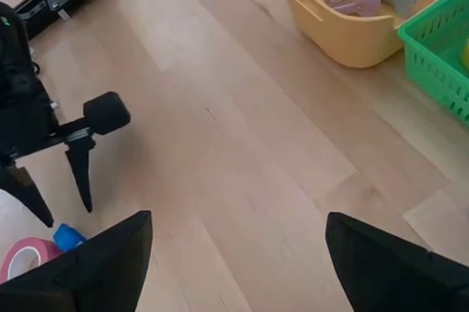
<question>If the camera pans steadily, which direction, left or right, makes the pink tape roll seen at (33, 249) drop out of view soonest?</question>
<answer>right</answer>
<question>Say someone nudges the yellow bin seen at (359, 39) straight away from the middle of the picture. Would it slide right or left?</question>
<answer>right</answer>
